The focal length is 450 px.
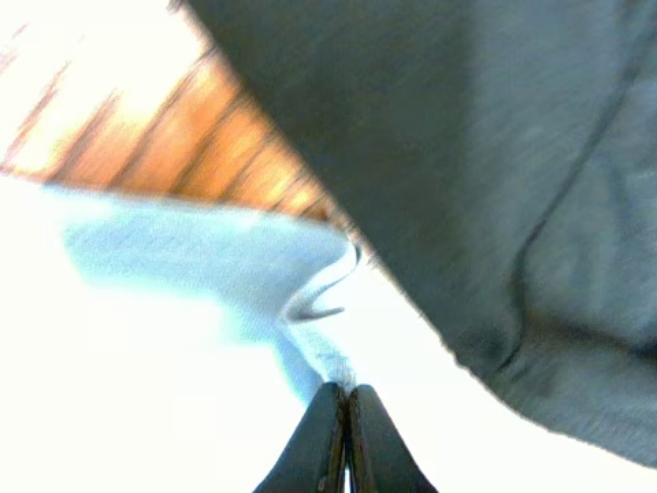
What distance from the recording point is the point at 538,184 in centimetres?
11.3

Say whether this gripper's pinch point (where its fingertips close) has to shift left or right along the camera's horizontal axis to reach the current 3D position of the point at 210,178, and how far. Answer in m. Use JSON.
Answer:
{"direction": "left", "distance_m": 0.030}

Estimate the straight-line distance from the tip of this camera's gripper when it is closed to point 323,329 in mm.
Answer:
25

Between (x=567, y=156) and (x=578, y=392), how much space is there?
0.234 ft

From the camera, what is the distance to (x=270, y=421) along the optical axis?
0.12m

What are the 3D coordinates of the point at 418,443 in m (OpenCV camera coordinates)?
(0.027, 0.059, 0.133)

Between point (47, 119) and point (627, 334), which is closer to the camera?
point (47, 119)

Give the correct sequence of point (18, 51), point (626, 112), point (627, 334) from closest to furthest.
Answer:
point (18, 51) < point (626, 112) < point (627, 334)

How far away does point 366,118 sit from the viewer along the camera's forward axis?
3.99 inches

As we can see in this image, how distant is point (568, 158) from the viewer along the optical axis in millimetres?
112

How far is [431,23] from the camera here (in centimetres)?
9.7

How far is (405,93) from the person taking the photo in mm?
101

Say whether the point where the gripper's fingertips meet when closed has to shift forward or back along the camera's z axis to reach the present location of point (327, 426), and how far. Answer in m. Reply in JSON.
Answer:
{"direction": "back", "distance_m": 0.023}

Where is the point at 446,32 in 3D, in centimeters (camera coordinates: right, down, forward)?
(2.7, -4.8, 9.8)

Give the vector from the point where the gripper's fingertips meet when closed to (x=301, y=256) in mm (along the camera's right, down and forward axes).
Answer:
(-10, -32, 14)

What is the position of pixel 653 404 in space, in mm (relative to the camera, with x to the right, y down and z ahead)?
(105, 51, 139)

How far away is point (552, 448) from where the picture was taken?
0.14 meters

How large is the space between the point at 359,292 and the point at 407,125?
0.04 meters

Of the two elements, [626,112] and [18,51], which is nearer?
[18,51]

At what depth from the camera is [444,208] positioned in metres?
0.11

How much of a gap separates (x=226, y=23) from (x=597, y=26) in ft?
0.28

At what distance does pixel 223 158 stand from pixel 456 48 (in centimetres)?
5.8

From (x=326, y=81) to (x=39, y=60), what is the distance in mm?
57

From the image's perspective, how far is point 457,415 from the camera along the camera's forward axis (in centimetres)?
13.2

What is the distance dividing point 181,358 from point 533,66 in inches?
4.37

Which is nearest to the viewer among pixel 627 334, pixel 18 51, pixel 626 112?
pixel 18 51
